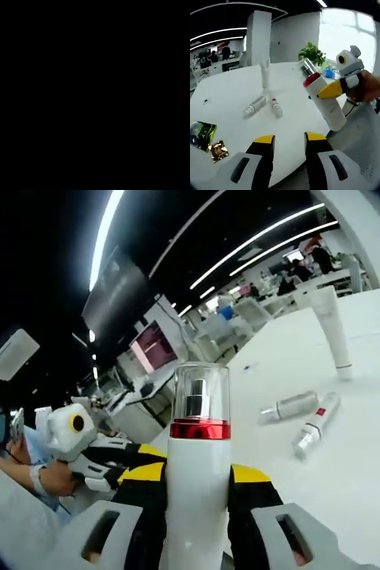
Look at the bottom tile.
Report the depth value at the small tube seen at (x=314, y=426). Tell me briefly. The small tube seen at (x=314, y=426) appears at a camera distance of 19 cm.
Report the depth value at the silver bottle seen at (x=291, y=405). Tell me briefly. The silver bottle seen at (x=291, y=405) appears at a camera distance of 26 cm.
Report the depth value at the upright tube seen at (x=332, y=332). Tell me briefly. The upright tube seen at (x=332, y=332) appears at a camera distance of 21 cm.
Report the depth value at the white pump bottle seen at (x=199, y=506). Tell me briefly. The white pump bottle seen at (x=199, y=506) appears at a camera distance of 7 cm.
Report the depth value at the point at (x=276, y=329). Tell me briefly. The point at (x=276, y=329) appears at a camera distance of 80 cm.
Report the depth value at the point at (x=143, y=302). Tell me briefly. The point at (x=143, y=302) appears at a camera distance of 64 cm.
